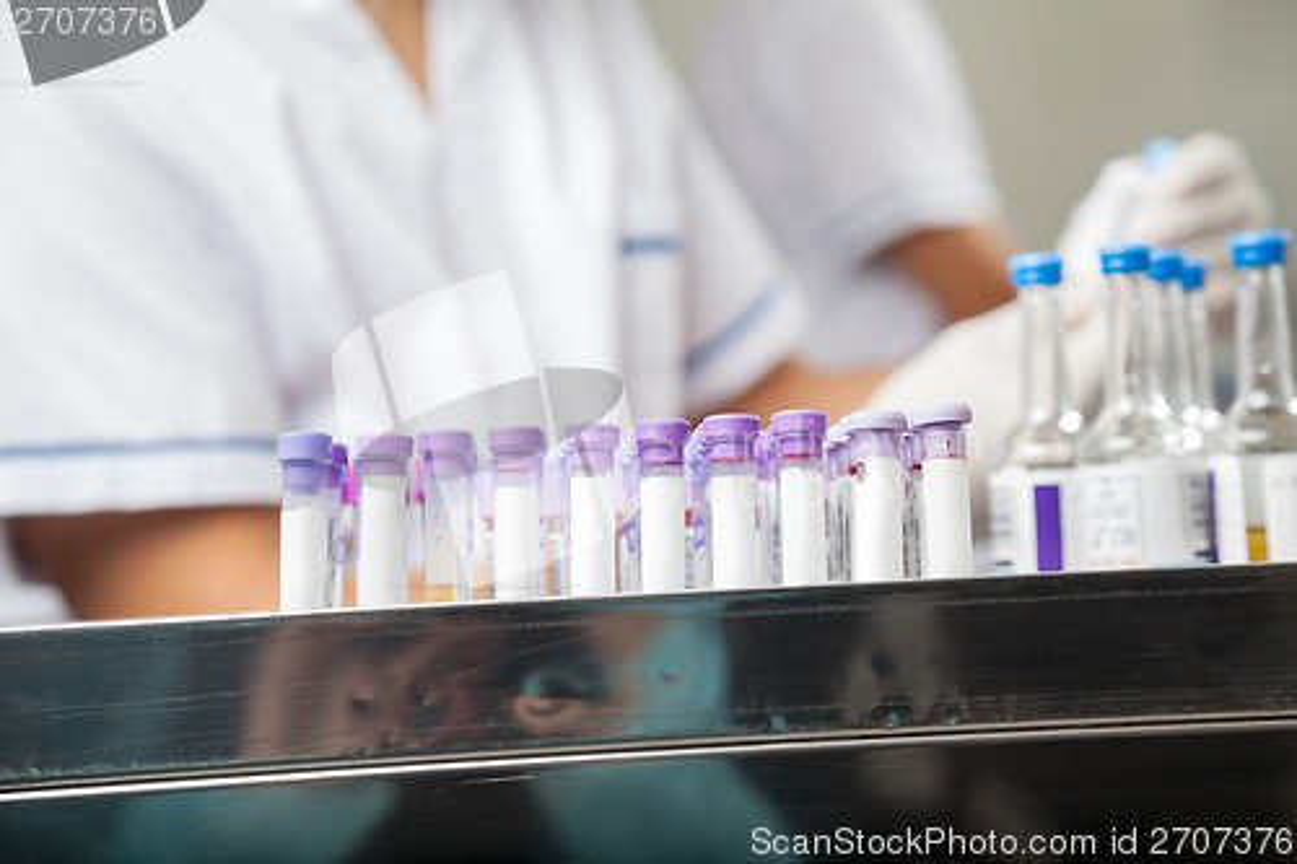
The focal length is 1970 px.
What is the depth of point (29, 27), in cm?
94.1
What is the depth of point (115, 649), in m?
0.618
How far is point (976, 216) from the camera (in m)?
1.029
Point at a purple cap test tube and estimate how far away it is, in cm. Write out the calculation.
Location: (517, 512)
Opposite edges: (517, 426), (520, 598)
Apparent span = sqrt((520 - 517)**2 + (598 - 426)**2) = 172 px
Real span ~ 6.0 cm
Depth = focal length * real span / apparent span = 1970 * 6.0 / 172 = 68.7 cm
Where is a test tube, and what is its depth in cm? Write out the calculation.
Location: (304, 522)
Opposite edges: (304, 611), (307, 434)
Apparent span = sqrt((307 - 304)**2 + (611 - 434)**2) = 177 px
Real span ~ 6.2 cm
Depth = focal length * real span / apparent span = 1970 * 6.2 / 177 = 69.0 cm
